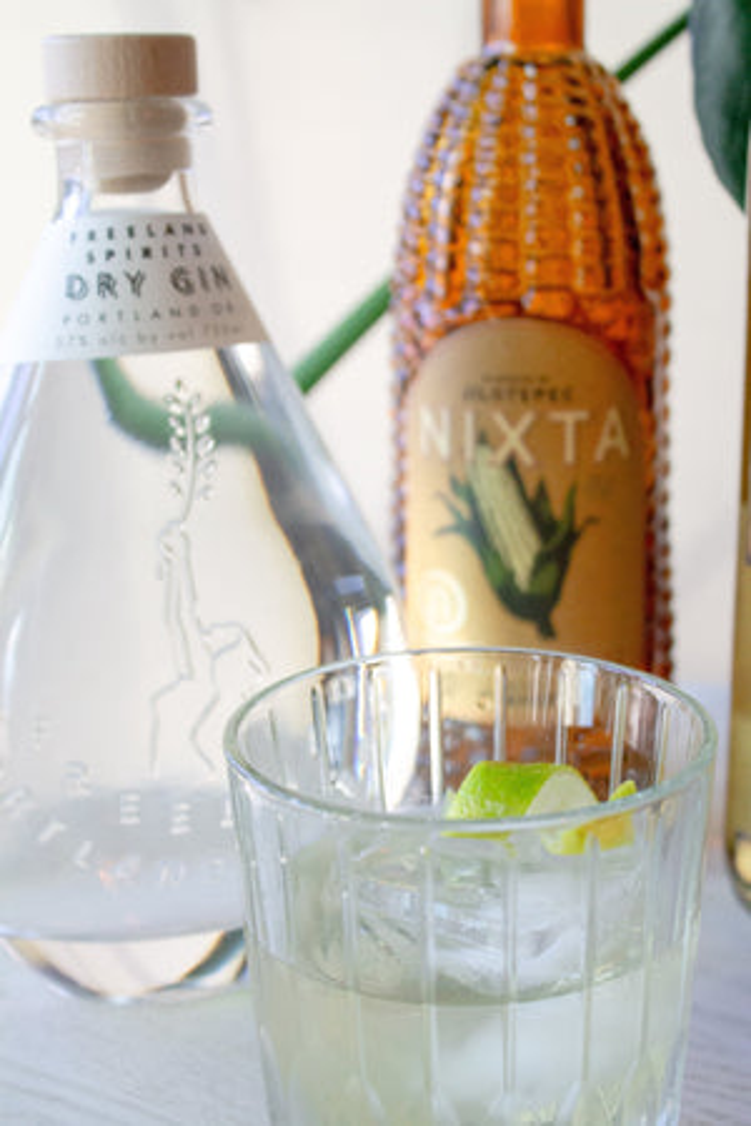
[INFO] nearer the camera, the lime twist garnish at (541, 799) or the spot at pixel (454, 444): The lime twist garnish at (541, 799).
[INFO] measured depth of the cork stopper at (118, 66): 0.465 m.
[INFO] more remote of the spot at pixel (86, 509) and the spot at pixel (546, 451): The spot at pixel (546, 451).
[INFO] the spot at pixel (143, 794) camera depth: 0.480 m.
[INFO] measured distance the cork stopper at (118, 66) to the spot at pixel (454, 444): 0.150 m.
